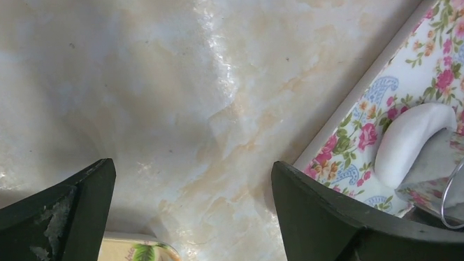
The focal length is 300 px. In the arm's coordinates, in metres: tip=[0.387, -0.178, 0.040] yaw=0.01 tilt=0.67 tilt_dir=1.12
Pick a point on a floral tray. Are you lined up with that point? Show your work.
Floral tray: at (429, 71)
Where the gripper would land if lowered vertically: (177, 154)
Gap right in the image ≈ 0.189 m
Gap up in the image ≈ 0.042 m
Image right, in the arm's axes = (cos(yaw), sin(yaw)) = (cos(0.01), sin(0.01)) = (1.000, 0.010)
Image up, in the arm's axes = (-sin(yaw), cos(yaw)) = (-0.010, 1.000)
Move = gap right × image right + gap up × image up = 0.189 × (1.000, 0.010) + 0.042 × (-0.010, 1.000) = (0.189, 0.044) m
Goal = tip + move = (0.387, -0.178) + (0.189, 0.044) = (0.576, -0.134) m
Length of the move = √(0.189² + 0.044²) = 0.194 m
Lined up (within 0.02 m)? 0.194 ≥ 0.02, so no
